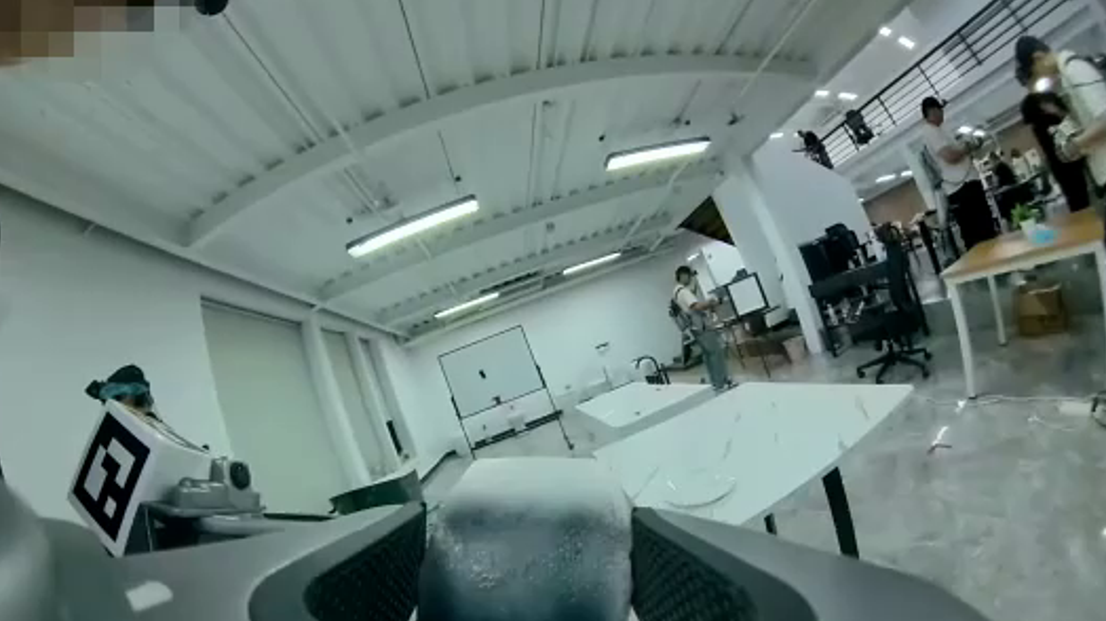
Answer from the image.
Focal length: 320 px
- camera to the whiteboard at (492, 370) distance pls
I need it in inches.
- About 169.3 in from the camera.
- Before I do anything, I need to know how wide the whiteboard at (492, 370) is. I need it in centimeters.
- 119.0 cm, roughly.
